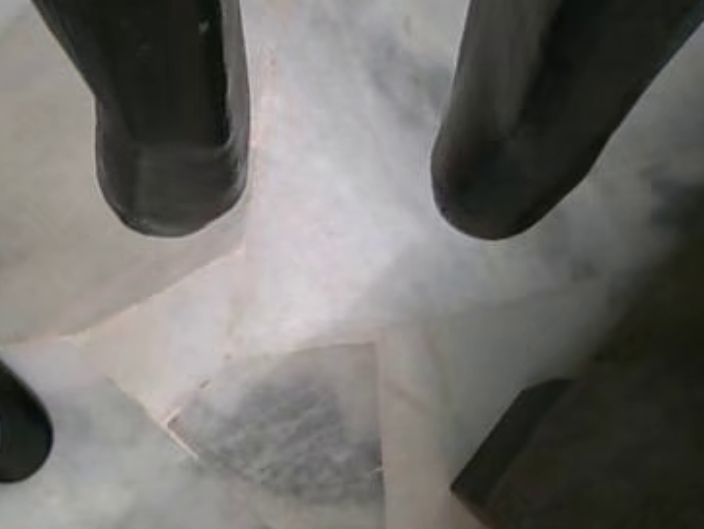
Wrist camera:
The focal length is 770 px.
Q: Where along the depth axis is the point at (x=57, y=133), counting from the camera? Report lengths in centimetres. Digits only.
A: 58.1
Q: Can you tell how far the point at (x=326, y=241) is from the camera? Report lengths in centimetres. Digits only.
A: 66.4
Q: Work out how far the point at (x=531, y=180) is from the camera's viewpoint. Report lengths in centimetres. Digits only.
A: 8.8
